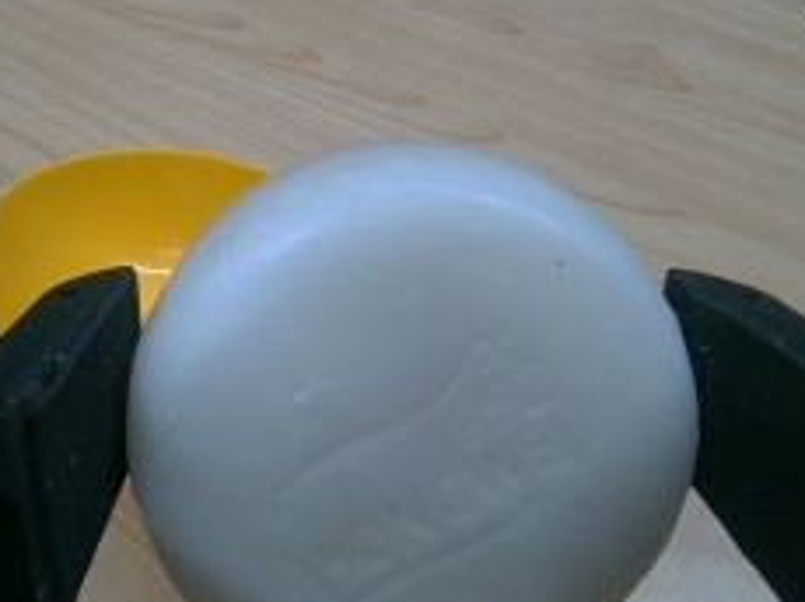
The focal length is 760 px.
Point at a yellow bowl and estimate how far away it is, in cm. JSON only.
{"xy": [117, 208], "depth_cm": 19.6}
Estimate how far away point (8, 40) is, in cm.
30.9
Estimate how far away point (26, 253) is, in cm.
18.6
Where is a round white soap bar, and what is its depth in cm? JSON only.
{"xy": [414, 393], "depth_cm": 7.8}
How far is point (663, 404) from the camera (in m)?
0.08
